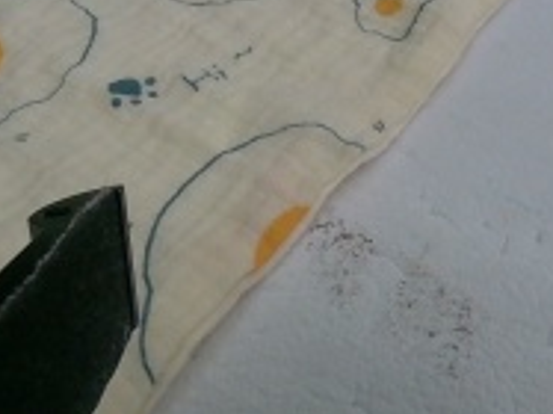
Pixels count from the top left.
1. Find the depth of the surface at (x=4, y=69). A rough figure will do. Answer in a sentence.
It's roughly 21 cm from the lens.
2. I need to know: is the surface at (x=113, y=128) nearer the camera than the surface at (x=368, y=412) is? Yes or no?
no
3. Find the real distance, not the image one, between the surface at (x=4, y=69) and the surface at (x=113, y=128). A rough figure will do. Answer in a sentence.
They're about 5 cm apart.
4. camera to the surface at (x=374, y=104) distance pls
A rough figure will do. Answer in a sentence.
The camera is 19 cm from the surface at (x=374, y=104).
5. Pick the farther one: the surface at (x=516, y=397) or the surface at (x=504, y=63). Tell me briefly.
Looks like the surface at (x=504, y=63).
6. Report the depth value at the surface at (x=87, y=326). A rough figure will do. Answer in a sentence.
Its depth is about 9 cm.
7. What distance is there between the surface at (x=504, y=63) and the surface at (x=368, y=412)? A rough figure will do. Tell me briefly.
Roughly 12 cm in a straight line.
